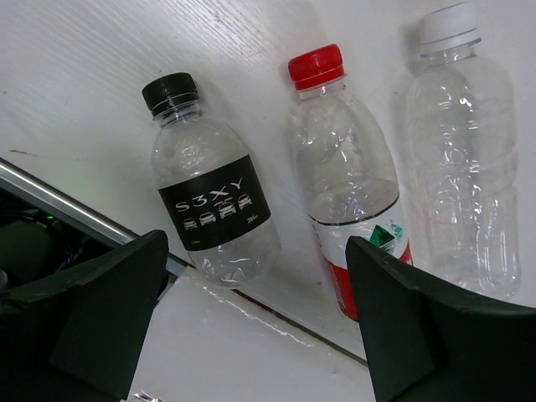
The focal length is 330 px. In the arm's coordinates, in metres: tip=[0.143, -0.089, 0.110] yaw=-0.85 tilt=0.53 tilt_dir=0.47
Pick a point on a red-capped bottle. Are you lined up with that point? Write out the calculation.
Red-capped bottle: pixel (345, 167)
Spot straight below the gripper: (246, 202)
Offset right in the picture ≈ 0.063 m
Offset up in the picture ≈ 0.017 m
Picture right, in the arm's axes = (cos(yaw), sin(yaw)) = (cos(-0.85), sin(-0.85)) = (0.660, -0.751)
Picture up, in the arm's axes = (-sin(yaw), cos(yaw)) = (0.751, 0.660)
Move = offset right × picture right + offset up × picture up = 0.063 × (0.660, -0.751) + 0.017 × (0.751, 0.660) = (0.054, -0.036) m
Goal = tip + move = (0.143, -0.089) + (0.054, -0.036) = (0.197, -0.125) m
Distance to move = √(0.054² + (-0.036)²) = 0.065 m
Lined up (within 0.02 m)? 0.065 ≥ 0.02, so no
